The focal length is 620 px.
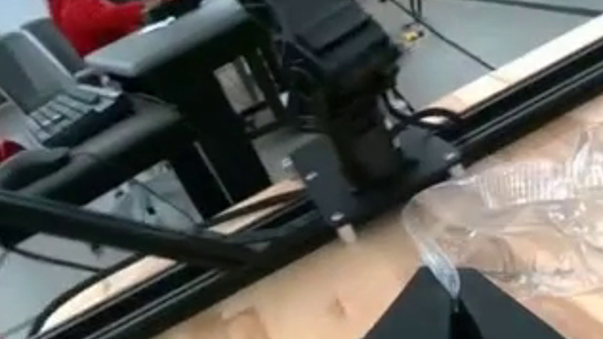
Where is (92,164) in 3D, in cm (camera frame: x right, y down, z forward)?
(-28.6, -0.6, 91.3)

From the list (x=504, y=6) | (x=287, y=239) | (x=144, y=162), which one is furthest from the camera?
(x=504, y=6)

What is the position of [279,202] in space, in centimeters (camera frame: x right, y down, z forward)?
(-1.9, 3.4, 62.9)

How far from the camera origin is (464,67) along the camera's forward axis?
327.5cm

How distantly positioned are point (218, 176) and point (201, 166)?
0.157 feet

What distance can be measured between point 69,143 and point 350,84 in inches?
26.16

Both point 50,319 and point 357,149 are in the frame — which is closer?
point 357,149

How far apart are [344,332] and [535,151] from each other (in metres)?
0.227

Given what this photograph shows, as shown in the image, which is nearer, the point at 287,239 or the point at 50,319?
the point at 287,239

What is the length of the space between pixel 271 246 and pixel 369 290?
0.112 metres

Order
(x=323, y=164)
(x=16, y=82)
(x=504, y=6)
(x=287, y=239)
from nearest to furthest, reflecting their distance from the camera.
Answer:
(x=287, y=239)
(x=323, y=164)
(x=16, y=82)
(x=504, y=6)

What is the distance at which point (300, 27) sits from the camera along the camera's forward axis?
1.575 feet

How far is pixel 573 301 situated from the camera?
13.20 inches

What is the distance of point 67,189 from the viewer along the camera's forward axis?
896mm

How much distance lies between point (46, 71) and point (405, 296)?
120.22 inches

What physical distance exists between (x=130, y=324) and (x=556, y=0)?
11.850 feet

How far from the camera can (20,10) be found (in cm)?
479.6

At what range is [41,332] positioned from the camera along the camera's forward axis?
0.583 meters

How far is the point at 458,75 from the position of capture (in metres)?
3.194

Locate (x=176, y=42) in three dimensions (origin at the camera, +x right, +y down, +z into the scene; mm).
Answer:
(-185, -193, 986)

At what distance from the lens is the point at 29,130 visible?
45.73 inches

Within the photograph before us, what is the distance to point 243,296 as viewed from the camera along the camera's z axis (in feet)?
1.701

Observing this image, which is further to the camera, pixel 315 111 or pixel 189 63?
pixel 189 63
